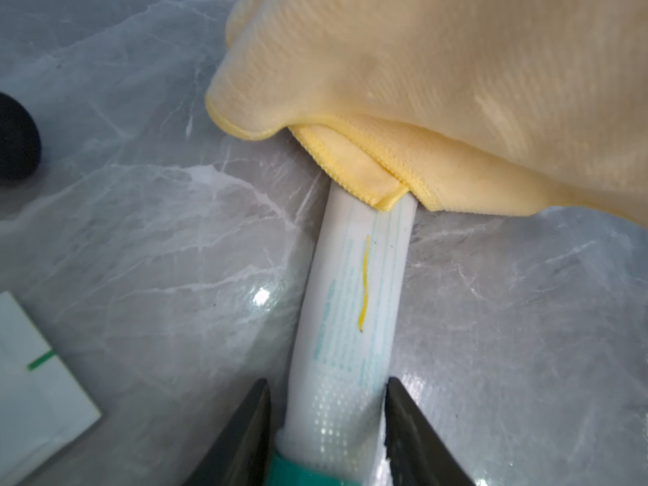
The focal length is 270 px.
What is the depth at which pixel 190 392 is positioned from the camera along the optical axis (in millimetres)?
95

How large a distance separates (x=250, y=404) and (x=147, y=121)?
0.120 metres

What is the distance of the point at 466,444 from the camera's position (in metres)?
0.112

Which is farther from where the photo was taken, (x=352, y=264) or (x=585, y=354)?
(x=585, y=354)

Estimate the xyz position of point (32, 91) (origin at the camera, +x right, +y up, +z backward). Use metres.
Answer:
(-0.122, 0.059, -0.115)

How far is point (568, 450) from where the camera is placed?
0.124m

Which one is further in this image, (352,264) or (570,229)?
(570,229)

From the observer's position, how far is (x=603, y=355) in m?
0.148

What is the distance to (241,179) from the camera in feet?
0.414

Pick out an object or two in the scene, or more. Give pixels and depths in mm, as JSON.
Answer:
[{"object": "toothpaste tube", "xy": [354, 294], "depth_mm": 99}, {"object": "yellow cloth", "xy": [475, 84], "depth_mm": 68}]

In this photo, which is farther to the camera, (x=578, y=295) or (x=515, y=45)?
(x=578, y=295)

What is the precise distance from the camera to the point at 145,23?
0.465 ft

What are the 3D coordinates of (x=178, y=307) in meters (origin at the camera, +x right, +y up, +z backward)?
(-0.054, -0.022, -0.103)

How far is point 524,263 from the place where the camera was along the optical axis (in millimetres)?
153

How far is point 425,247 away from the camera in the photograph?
0.448ft

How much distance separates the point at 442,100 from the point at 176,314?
0.365 ft

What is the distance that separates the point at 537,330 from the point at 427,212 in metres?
0.082

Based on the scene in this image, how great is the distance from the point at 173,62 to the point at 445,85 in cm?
13.5
